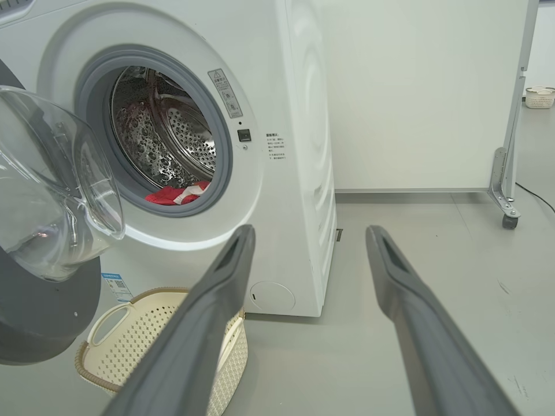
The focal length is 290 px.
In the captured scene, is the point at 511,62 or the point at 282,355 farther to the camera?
the point at 511,62

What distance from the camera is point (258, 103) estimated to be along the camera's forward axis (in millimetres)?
457

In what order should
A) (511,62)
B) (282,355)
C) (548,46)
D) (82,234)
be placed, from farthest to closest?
(548,46), (511,62), (282,355), (82,234)

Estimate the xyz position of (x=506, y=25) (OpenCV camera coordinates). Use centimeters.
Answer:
(63.0, -50.7, 74.3)

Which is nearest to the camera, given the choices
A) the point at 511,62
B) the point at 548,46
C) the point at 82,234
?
the point at 82,234

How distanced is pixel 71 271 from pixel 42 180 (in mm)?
137

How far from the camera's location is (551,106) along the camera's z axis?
209.2 cm

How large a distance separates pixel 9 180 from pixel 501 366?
83.2 centimetres

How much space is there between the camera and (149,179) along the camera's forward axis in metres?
0.677

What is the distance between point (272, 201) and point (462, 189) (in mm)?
844

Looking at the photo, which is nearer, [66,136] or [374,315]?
[66,136]

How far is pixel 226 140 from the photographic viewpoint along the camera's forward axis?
52.2 centimetres

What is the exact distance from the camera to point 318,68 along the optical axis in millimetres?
690

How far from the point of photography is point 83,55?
51.3cm

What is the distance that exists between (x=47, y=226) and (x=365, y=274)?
2.347 ft

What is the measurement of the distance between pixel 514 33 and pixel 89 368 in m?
1.288

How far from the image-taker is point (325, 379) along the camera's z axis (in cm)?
54.0

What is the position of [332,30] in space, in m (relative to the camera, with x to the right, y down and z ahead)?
(0.165, -0.536, 0.874)

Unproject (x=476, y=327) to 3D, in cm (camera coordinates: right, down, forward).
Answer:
(44.6, 26.9, 58.1)

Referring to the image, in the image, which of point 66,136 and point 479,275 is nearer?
point 66,136

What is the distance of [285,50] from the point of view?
42.0 cm

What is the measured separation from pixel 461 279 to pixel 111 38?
36.30 inches

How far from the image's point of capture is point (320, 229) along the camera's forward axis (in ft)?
2.222
